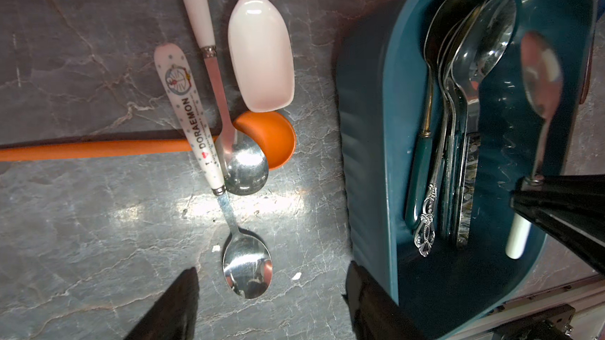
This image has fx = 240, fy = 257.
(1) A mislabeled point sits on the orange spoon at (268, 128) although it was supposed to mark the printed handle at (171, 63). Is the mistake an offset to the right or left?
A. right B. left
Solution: A
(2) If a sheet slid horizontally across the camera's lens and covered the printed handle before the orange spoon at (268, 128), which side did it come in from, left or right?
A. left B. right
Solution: A
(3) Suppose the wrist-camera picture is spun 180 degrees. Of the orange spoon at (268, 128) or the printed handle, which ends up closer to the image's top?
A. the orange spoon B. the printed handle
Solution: A
